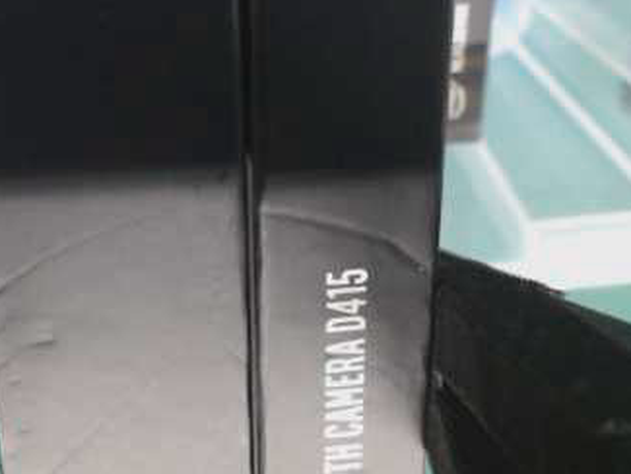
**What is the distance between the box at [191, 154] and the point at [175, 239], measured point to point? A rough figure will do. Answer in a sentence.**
The box at [191, 154] and the point at [175, 239] are 1 cm apart.

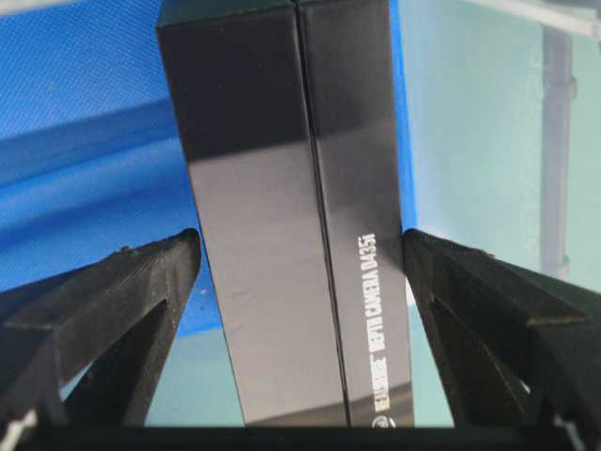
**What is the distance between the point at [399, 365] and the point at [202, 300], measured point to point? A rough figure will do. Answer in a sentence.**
The point at [399, 365] and the point at [202, 300] are 11 cm apart.

